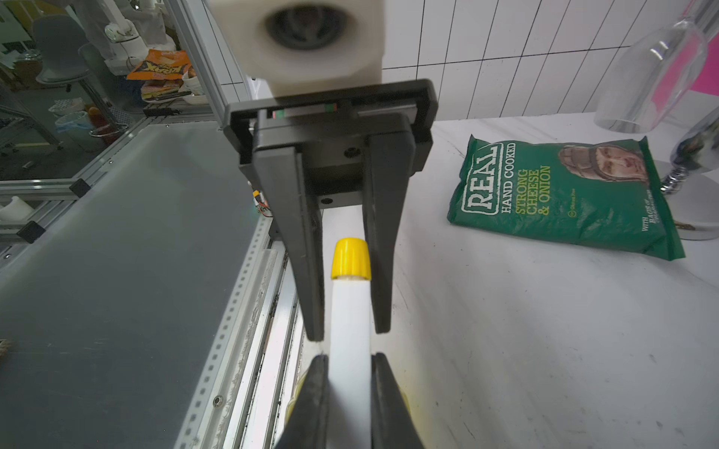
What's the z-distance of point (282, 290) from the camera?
34.2 cm
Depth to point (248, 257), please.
38.2 cm
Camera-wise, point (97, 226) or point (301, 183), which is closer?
Point (301, 183)
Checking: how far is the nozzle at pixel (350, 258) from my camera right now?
9.4 cm
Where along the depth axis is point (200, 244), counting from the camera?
40.7 cm
